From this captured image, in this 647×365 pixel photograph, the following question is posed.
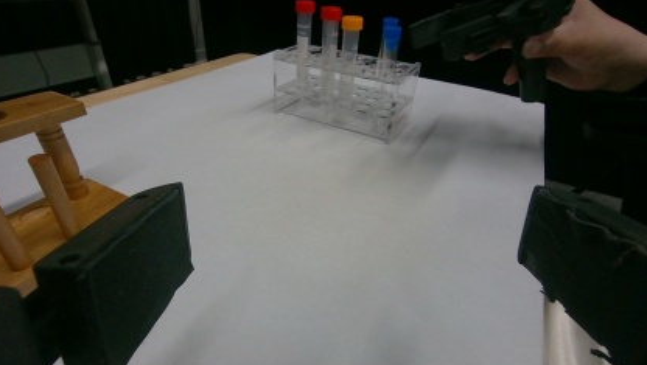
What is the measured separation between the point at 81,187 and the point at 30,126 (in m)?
0.061

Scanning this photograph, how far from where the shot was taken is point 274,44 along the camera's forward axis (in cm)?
135.0

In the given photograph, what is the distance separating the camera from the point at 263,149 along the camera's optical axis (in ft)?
1.135

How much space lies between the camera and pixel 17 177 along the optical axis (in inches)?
11.03

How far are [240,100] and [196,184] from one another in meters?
0.203

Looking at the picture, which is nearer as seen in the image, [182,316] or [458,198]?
[182,316]

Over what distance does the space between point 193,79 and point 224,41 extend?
3.507 ft

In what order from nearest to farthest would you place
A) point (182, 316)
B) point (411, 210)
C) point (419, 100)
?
point (182, 316) < point (411, 210) < point (419, 100)

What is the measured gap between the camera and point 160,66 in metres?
2.306

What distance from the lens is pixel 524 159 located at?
367 millimetres

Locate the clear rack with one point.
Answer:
[346, 90]

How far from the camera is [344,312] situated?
19.3 centimetres

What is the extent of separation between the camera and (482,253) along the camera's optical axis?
240 millimetres

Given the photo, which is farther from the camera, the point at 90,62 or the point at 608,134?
the point at 90,62

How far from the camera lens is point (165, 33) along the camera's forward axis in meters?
2.251

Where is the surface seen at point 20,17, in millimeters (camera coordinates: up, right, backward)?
(769, -1410, -1553)

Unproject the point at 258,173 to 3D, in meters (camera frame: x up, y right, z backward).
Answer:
(0.009, -0.059, -0.310)

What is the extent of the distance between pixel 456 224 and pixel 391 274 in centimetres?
8.1
